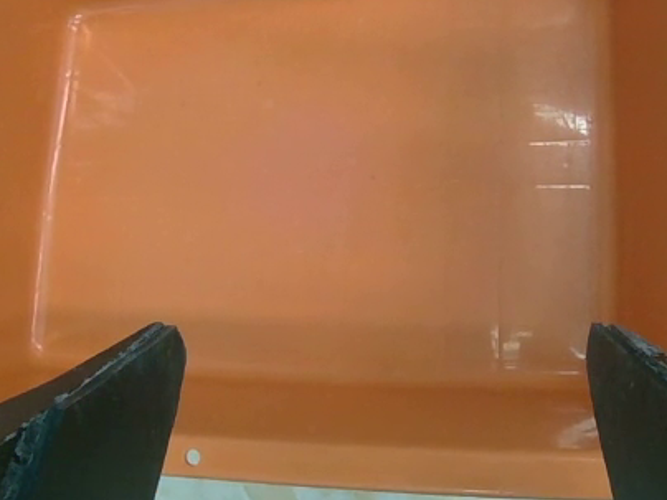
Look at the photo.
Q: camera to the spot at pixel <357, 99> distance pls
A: It's roughly 15.0 in from the lens.
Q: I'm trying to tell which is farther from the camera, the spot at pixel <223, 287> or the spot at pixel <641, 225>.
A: I think the spot at pixel <223, 287>.
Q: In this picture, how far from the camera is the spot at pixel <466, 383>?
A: It's roughly 13.2 in from the lens.
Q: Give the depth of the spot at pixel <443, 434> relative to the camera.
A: 10.3 in, roughly.
